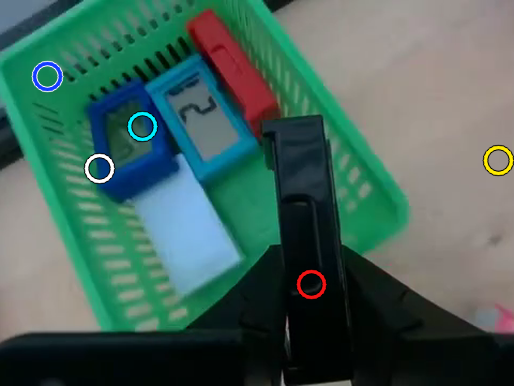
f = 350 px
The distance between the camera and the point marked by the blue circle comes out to sixteen centimetres.
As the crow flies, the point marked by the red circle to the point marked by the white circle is thirteen centimetres.
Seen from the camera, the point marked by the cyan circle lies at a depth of eighteen centimetres.
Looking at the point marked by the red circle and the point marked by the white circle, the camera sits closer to the point marked by the red circle.
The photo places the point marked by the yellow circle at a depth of sixteen centimetres.
